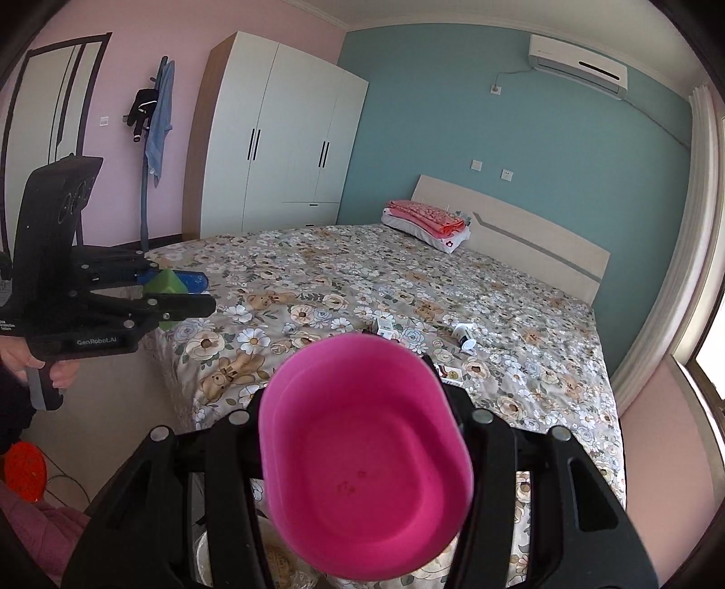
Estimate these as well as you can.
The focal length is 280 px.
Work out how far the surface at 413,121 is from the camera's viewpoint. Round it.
Maybe 226 centimeters.
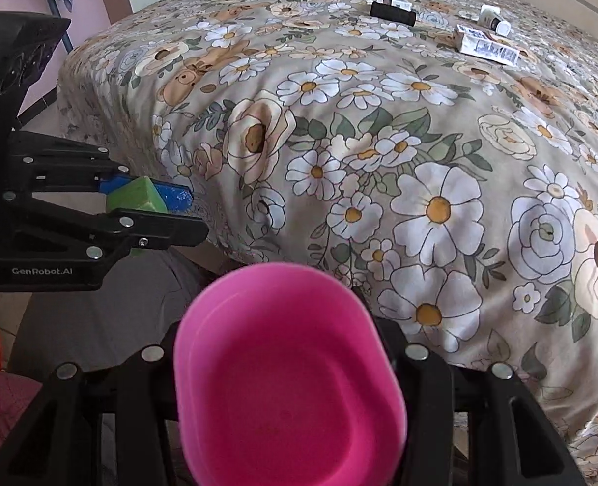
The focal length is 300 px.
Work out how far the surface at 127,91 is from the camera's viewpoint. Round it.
Maybe 37 centimeters.
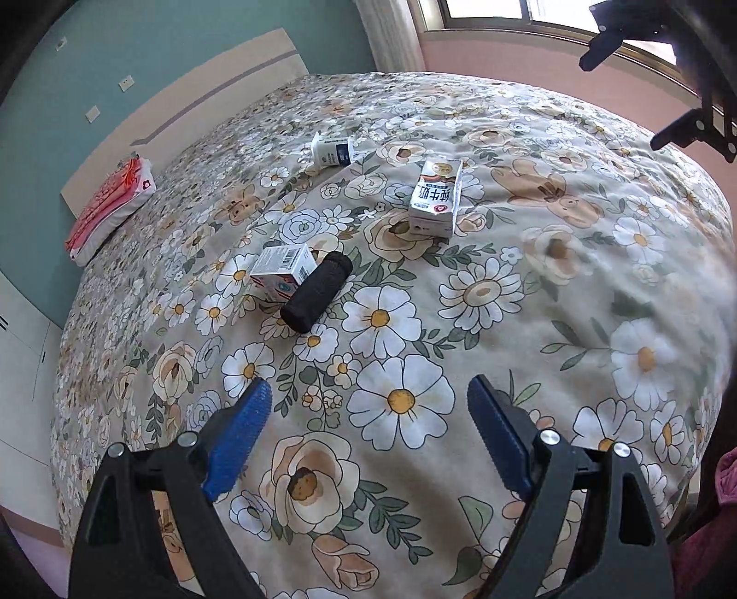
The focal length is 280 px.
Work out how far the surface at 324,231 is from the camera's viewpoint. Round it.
Maybe 36 centimeters.
